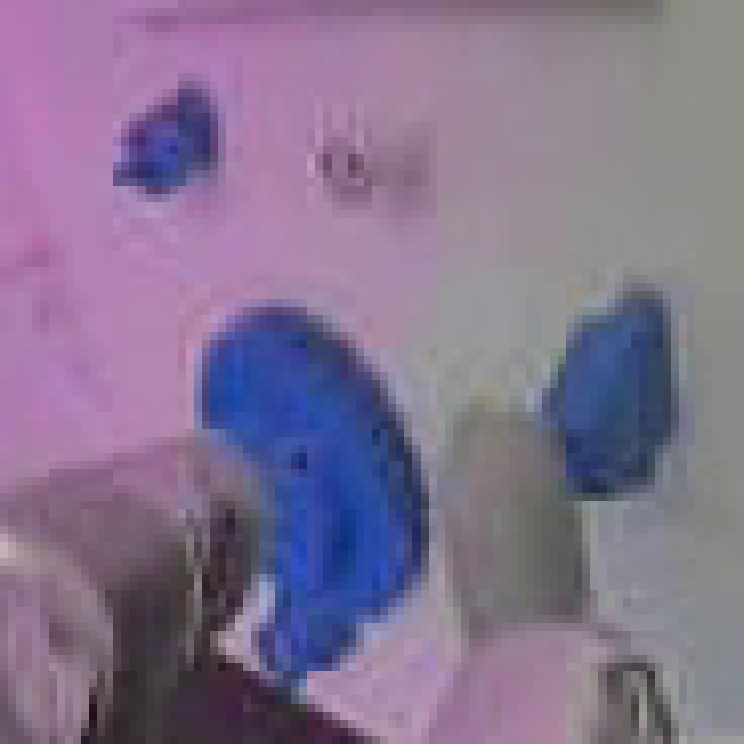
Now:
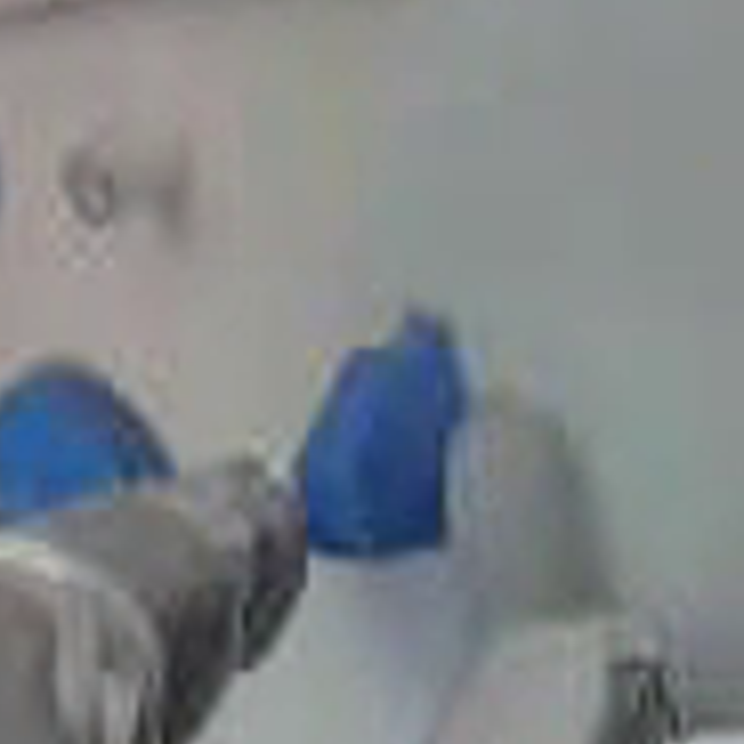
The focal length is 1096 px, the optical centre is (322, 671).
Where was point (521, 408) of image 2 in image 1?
[718, 375]
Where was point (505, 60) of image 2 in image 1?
[727, 90]
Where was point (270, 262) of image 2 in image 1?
[503, 237]
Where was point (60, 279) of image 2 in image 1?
[294, 239]
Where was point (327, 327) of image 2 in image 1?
[556, 294]
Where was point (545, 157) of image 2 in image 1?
out of view
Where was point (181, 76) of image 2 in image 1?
[426, 75]
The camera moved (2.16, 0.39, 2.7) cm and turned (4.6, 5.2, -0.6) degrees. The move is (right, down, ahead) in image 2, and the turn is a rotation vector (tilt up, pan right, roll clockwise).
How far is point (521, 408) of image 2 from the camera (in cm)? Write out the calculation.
Match in image 1: (718, 375)
Lens distortion: too large to triangulate
Depth by eye ≈ 13.6 cm
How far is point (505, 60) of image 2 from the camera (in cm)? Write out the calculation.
Match in image 1: (727, 90)
Lens distortion: too large to triangulate
Depth by eye ≈ 11.3 cm
